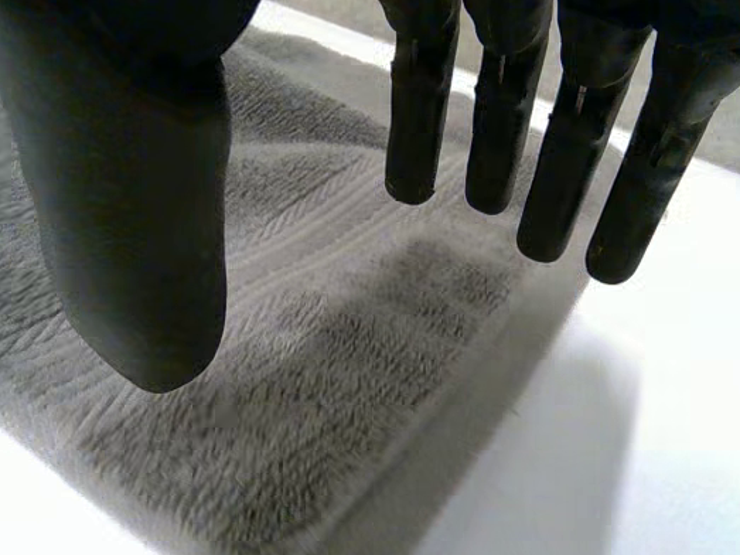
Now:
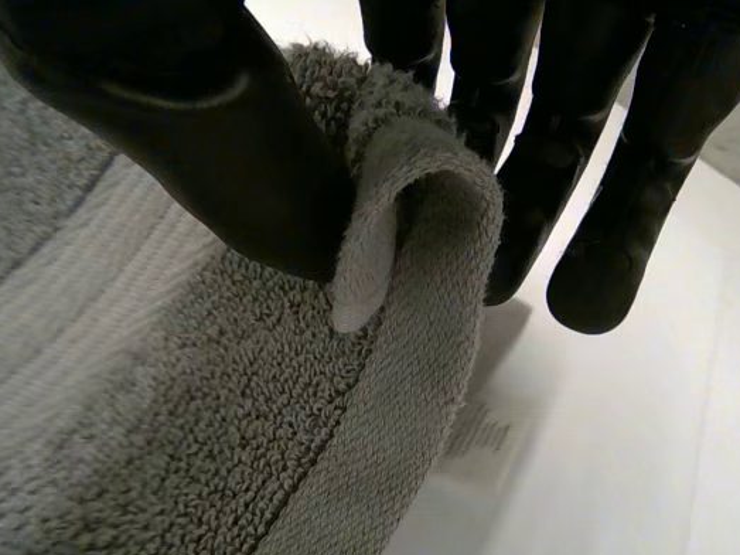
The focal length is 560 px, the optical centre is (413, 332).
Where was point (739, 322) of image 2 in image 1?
out of view
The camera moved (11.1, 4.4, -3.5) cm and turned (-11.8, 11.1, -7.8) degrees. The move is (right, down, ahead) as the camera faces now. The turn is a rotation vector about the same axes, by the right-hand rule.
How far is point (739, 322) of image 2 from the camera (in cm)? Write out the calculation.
Match in image 1: out of view, so can't triangulate
Estimated depth ≈ 35.0 cm
